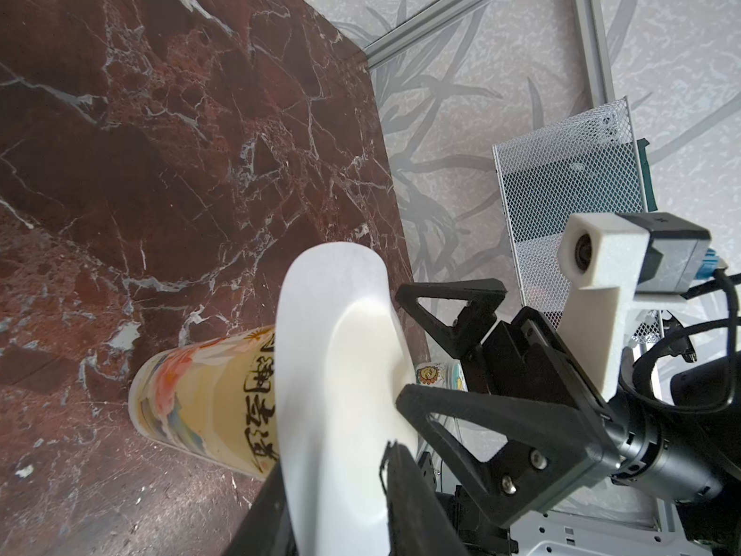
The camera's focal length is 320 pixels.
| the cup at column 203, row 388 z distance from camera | 158 millimetres |
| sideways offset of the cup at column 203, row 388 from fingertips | Left: 70 millimetres |
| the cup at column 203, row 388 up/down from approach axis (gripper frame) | Down: 28 millimetres |
